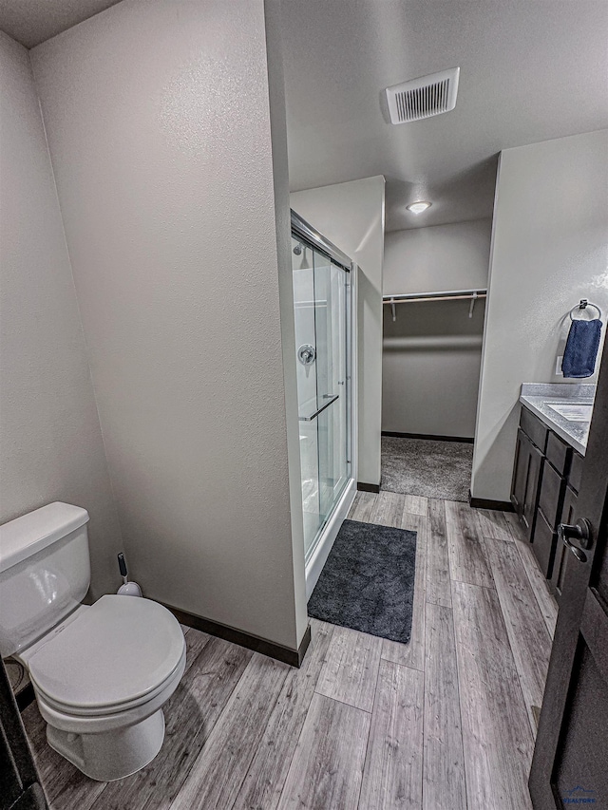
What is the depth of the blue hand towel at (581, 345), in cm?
215.0
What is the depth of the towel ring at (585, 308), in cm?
215.0
